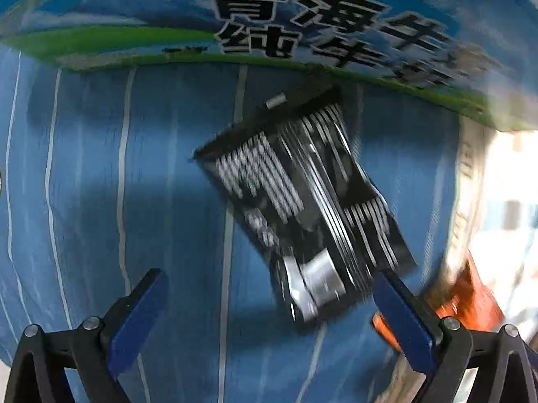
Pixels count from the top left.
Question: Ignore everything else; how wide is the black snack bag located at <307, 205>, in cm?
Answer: 6.8

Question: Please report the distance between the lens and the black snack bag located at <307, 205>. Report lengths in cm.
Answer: 12.2

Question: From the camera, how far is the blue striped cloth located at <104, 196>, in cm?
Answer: 11.4

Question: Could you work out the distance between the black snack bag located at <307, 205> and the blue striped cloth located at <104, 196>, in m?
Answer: 0.109

